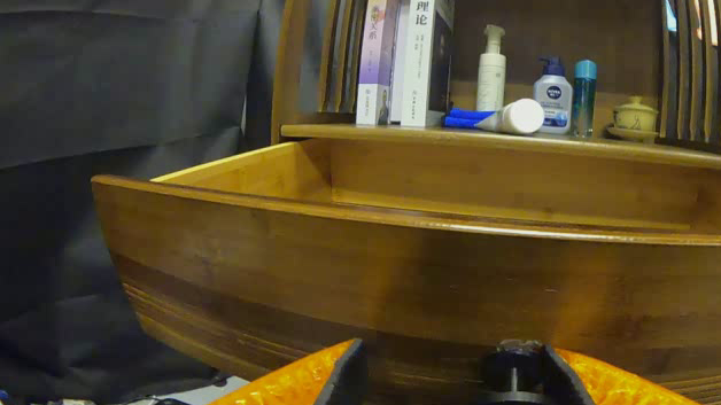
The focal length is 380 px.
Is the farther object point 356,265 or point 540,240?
point 356,265

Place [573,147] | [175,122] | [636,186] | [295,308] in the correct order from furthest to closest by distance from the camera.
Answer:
[175,122] → [636,186] → [573,147] → [295,308]

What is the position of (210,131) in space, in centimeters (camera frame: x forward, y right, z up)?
(88.5, -38.9, 19.6)

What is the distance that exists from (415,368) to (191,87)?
921 millimetres

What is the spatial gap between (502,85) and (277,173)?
1.258 ft

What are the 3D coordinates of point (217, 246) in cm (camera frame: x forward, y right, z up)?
(16.9, -6.9, -2.3)

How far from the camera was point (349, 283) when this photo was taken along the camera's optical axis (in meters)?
0.145

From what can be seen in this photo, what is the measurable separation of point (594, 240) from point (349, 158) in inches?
15.79

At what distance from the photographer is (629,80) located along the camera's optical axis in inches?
20.49

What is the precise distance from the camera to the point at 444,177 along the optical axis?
17.52 inches

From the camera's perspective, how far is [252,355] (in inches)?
7.22

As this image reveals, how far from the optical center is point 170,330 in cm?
21.2

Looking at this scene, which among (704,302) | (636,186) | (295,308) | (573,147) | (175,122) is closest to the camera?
(704,302)

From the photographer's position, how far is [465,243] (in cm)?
12.3

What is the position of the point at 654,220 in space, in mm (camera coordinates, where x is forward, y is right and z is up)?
(352, 350, -28)

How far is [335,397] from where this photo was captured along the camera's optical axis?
0.106 m

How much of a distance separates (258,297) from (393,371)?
71mm

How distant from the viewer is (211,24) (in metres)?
0.838

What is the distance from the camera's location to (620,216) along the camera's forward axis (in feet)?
1.213

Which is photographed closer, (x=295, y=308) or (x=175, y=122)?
(x=295, y=308)

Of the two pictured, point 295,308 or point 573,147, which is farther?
point 573,147

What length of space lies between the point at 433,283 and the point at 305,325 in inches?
2.61

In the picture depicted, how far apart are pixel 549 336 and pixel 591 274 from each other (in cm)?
3.4
